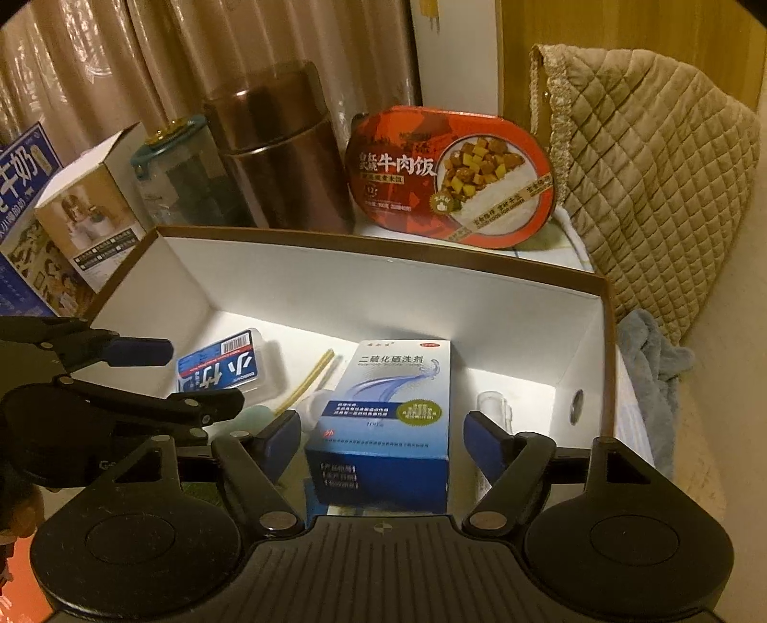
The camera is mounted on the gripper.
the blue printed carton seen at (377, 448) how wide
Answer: approximately 6.3 cm
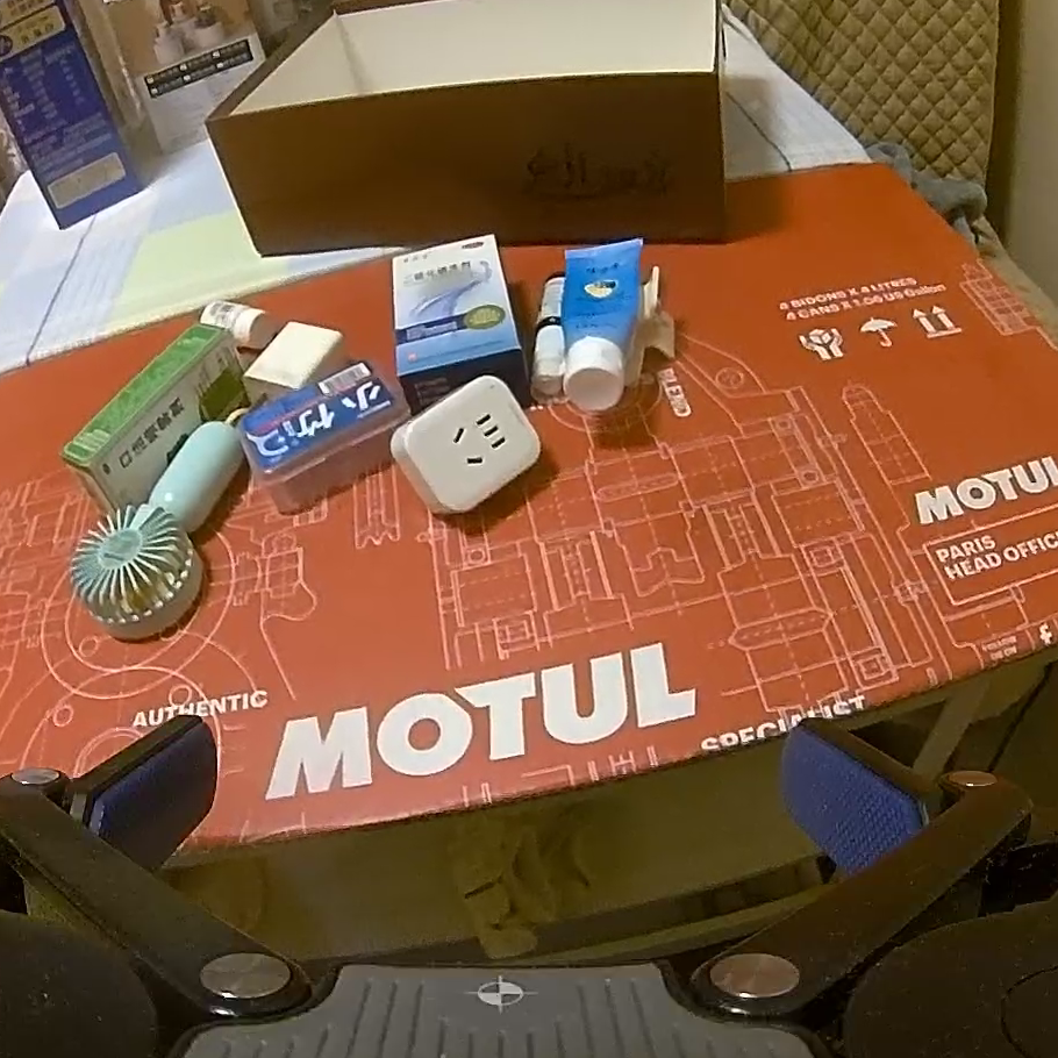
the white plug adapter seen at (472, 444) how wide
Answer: approximately 6.3 cm
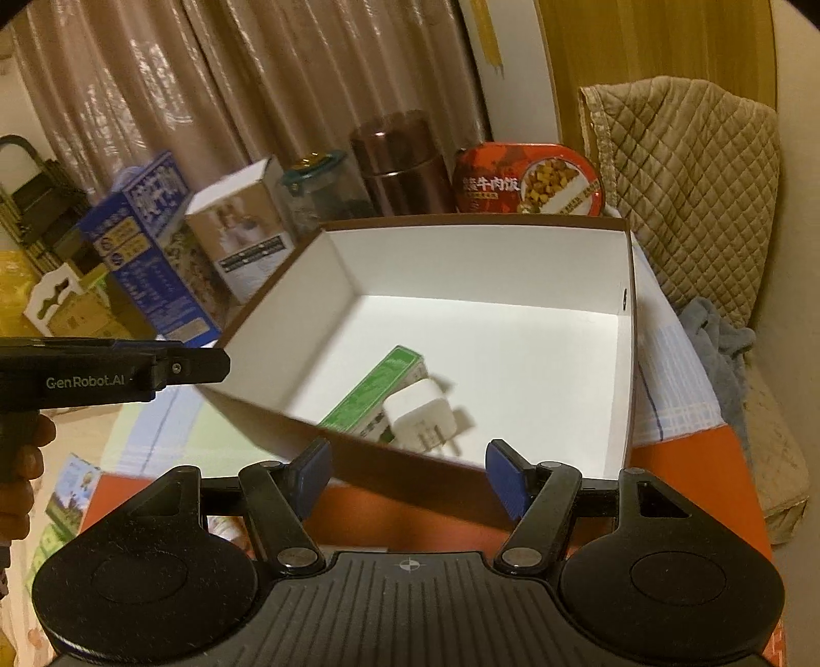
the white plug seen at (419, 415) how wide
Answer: approximately 5.0 cm
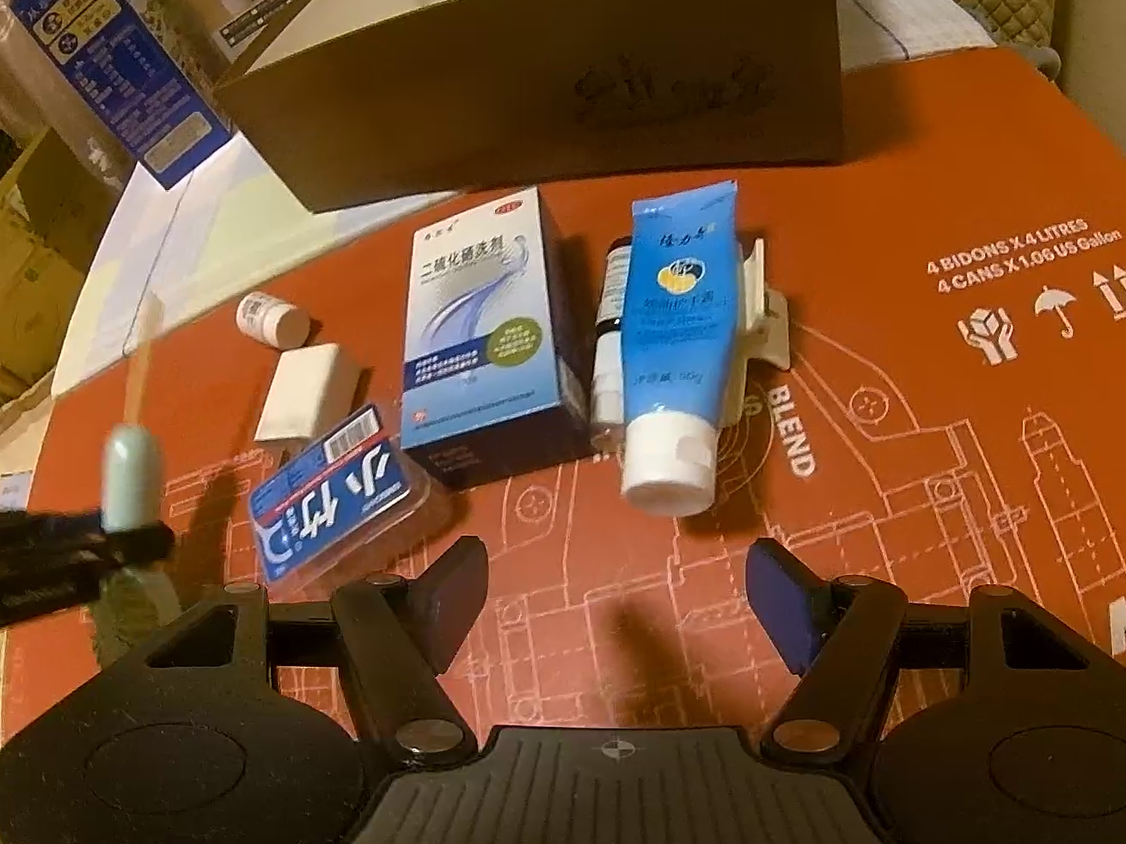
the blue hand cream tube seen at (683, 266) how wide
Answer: approximately 3.8 cm
